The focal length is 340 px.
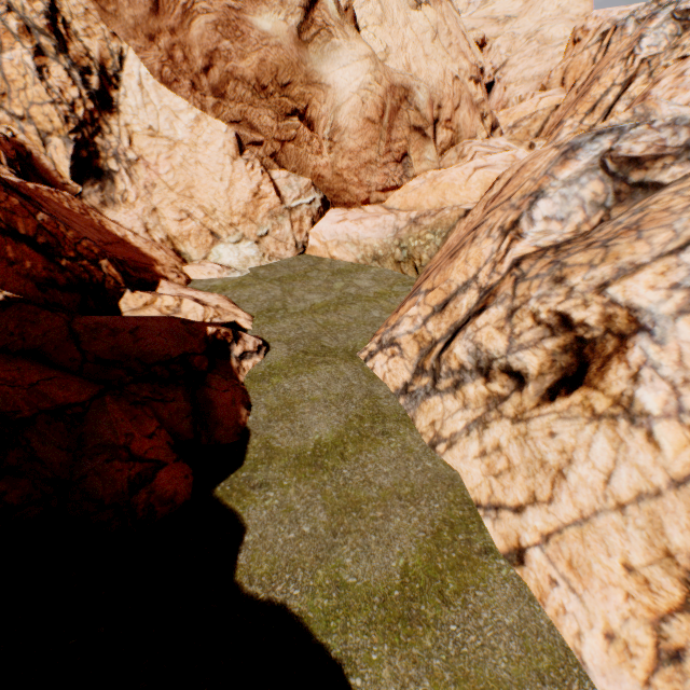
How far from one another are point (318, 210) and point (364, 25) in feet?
38.7

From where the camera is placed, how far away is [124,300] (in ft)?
36.4

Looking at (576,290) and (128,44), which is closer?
(576,290)

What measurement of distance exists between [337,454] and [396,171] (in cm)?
1756

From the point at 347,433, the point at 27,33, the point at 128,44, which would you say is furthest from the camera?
the point at 128,44

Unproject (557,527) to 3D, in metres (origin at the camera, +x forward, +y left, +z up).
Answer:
(5.57, -3.44, -2.95)

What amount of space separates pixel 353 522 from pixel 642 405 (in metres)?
4.85

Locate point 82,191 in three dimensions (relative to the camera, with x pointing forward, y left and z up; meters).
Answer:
(14.86, 11.31, 6.62)

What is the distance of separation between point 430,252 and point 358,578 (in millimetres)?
13276

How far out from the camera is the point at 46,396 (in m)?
6.71

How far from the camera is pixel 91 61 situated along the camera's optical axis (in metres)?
14.6

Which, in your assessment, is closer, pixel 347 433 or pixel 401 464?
pixel 401 464

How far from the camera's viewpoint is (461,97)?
22.4 meters

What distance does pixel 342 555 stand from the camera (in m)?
5.81

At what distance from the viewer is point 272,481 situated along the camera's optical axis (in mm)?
6852

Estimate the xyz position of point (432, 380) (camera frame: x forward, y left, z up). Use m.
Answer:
(8.42, -2.14, -0.86)

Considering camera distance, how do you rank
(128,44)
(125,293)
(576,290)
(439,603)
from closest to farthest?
(439,603) → (576,290) → (125,293) → (128,44)

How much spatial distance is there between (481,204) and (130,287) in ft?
42.7

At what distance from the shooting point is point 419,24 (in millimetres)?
20812

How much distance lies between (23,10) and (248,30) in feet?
27.4

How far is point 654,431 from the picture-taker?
14.8ft

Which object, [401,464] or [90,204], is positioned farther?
[90,204]

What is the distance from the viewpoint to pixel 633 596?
188 inches
